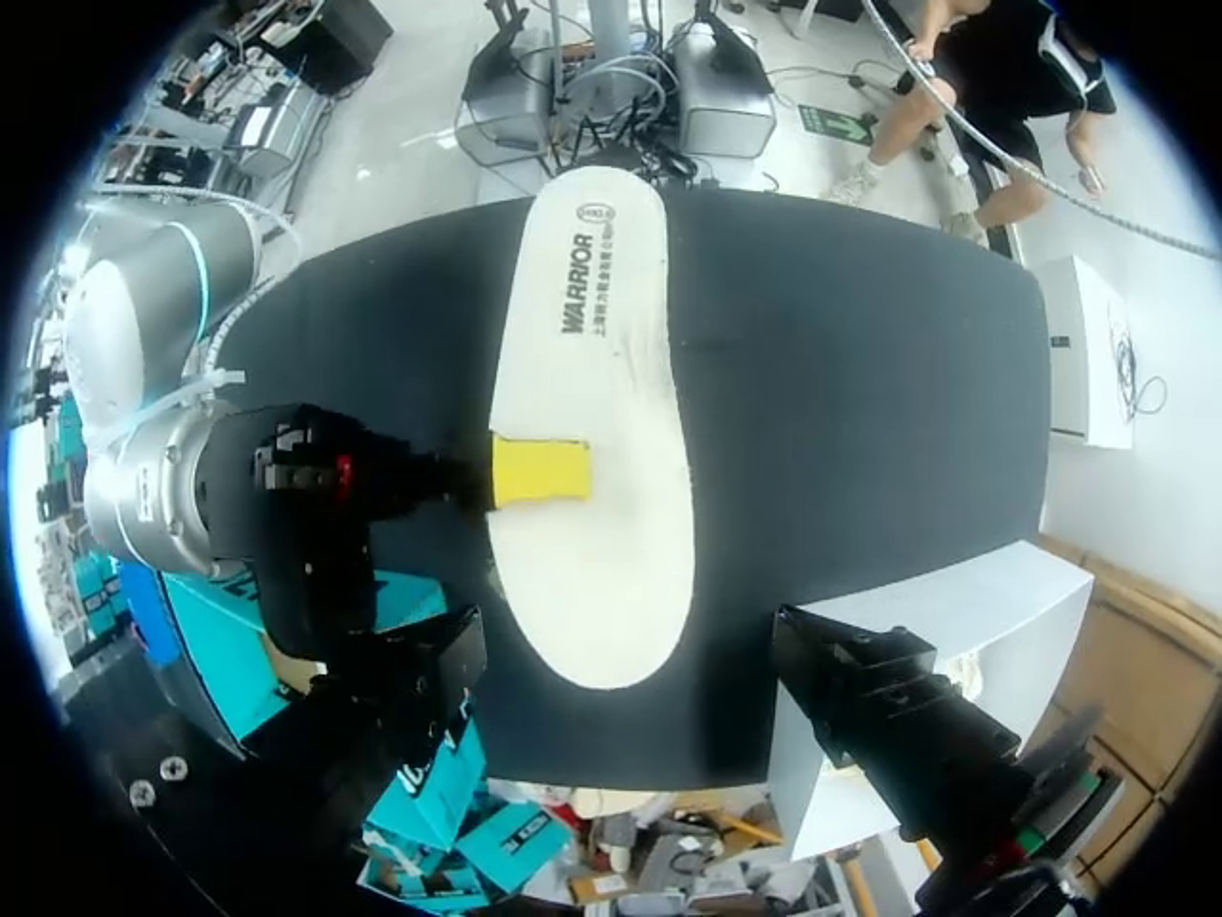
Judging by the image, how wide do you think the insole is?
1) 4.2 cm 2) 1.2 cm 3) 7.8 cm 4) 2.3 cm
3
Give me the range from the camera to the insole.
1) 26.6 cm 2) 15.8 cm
2
